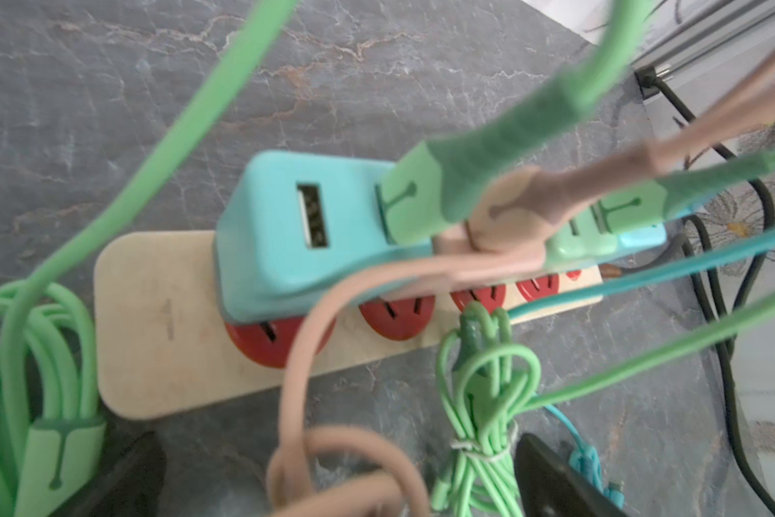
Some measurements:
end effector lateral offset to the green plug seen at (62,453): 0.064 meters to the left
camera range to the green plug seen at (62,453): 0.077 meters
